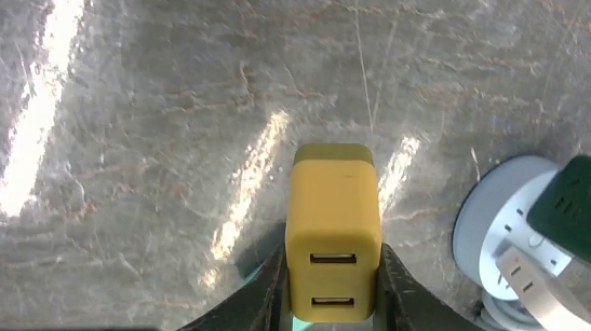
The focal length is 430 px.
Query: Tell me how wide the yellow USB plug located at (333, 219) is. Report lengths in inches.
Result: 1.0 in
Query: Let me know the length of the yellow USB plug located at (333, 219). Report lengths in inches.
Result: 2.2 in
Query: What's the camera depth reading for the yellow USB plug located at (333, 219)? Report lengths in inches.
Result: 4.7 in
